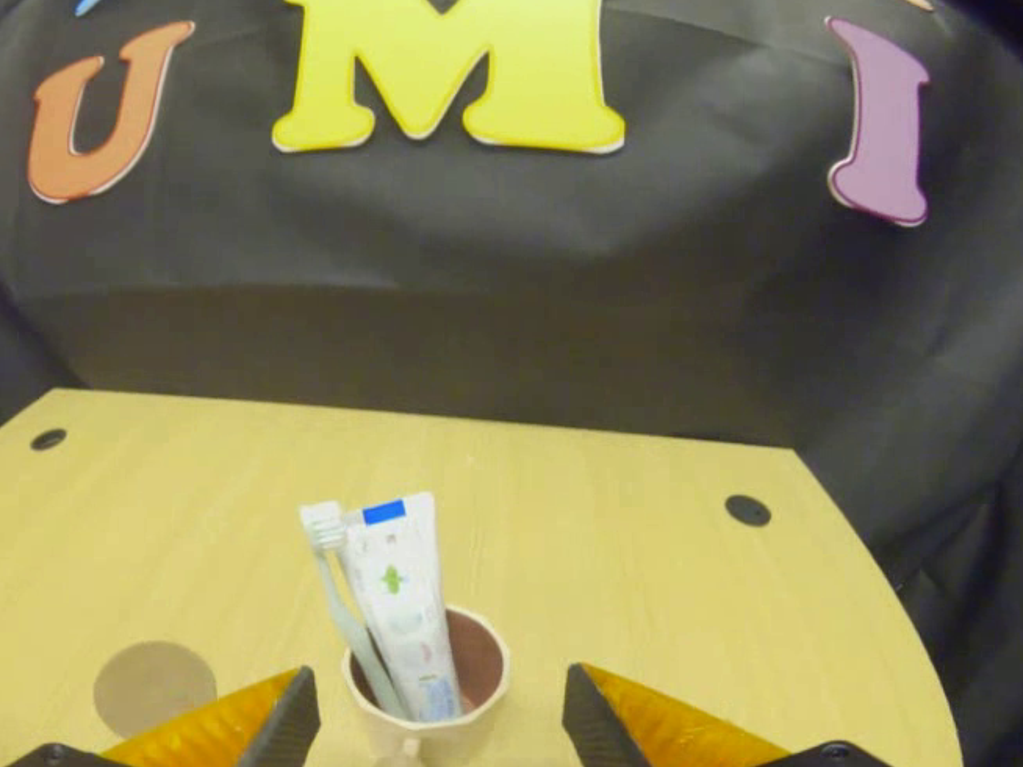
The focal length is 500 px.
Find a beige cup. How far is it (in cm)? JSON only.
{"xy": [419, 747], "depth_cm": 19.6}
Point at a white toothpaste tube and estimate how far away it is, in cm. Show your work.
Position in the image: (385, 595)
Endpoints: (364, 616), (443, 605)
Size in pixels = sqrt((443 - 364)**2 + (616 - 605)**2) = 80 px
Physical size ~ 3.5 cm
Distance = focal length * physical size / size in pixels = 500 * 3.5 / 80 = 21.9 cm
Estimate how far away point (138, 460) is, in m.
0.499
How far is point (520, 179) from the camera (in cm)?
40.8
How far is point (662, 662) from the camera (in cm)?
31.5
